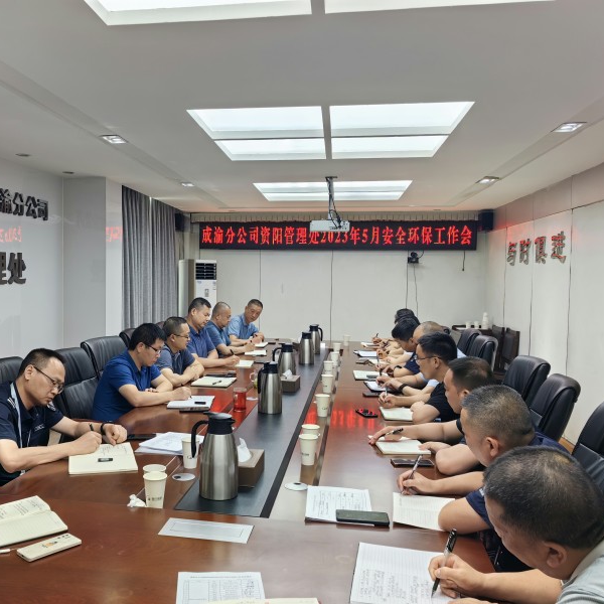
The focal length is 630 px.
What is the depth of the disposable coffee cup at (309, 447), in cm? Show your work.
Endpoints: (308, 433), (308, 466)
True span ≈ 13.6 cm
Span in pixels = 466 − 433 = 33 px
Depth = focal length × true span ÷ span in pixels = 630 × 13.6 ÷ 33 = 259.6 cm
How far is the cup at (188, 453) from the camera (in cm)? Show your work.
Endpoints: (188, 434), (191, 469)
True span ≈ 14.0 cm
Span in pixels = √((191 − 188)² + (469 − 434)²) = 35 px
Depth = focal length × true span ÷ span in pixels = 630 × 14.0 ÷ 35 = 252.0 cm
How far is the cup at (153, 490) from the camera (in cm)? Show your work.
Endpoints: (155, 471), (153, 508)
True span ≈ 12.3 cm
Span in pixels = √((155 − 153)² + (508 − 471)²) = 37 px
Depth = focal length × true span ÷ span in pixels = 630 × 12.3 ÷ 37 = 209.4 cm
